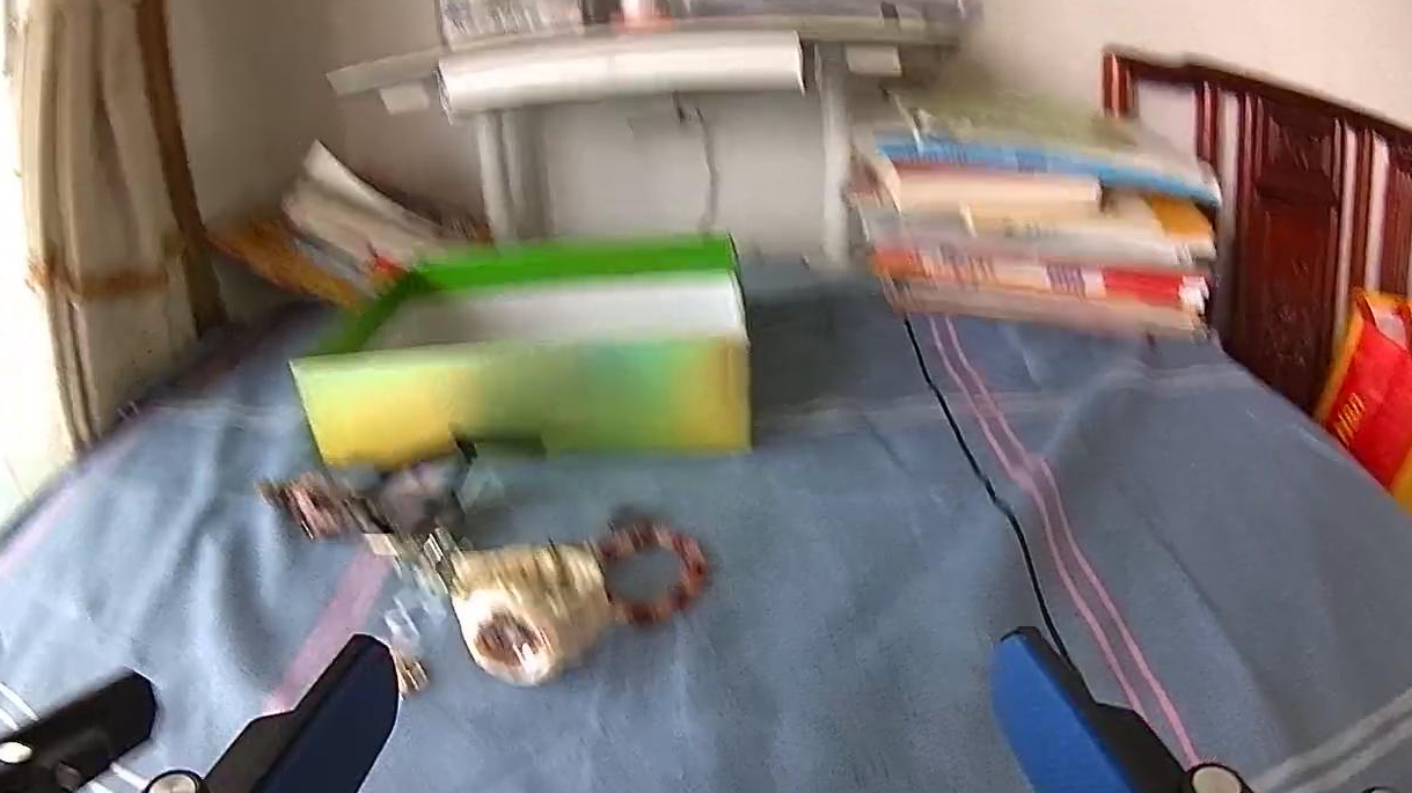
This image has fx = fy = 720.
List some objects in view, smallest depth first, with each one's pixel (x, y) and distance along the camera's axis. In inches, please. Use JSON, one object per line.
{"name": "red beaded bracelet", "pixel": [628, 540], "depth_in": 13.9}
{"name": "green yellow box", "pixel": [629, 345], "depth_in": 15.0}
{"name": "stack of books", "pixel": [988, 206], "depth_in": 19.3}

